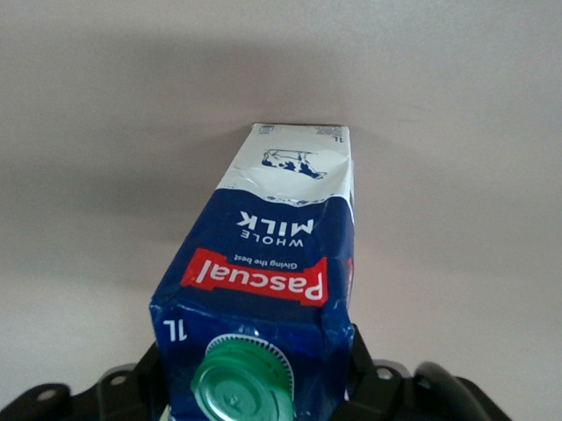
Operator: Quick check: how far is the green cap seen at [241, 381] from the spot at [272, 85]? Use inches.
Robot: around 8.3 inches
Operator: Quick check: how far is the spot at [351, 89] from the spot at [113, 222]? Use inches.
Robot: around 9.6 inches
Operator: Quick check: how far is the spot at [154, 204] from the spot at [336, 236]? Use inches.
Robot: around 8.5 inches
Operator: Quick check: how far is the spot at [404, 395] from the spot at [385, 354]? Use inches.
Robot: around 12.5 inches
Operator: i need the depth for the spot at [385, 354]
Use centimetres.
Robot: around 39.1 centimetres
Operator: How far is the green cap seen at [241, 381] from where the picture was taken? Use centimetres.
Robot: around 10.6 centimetres
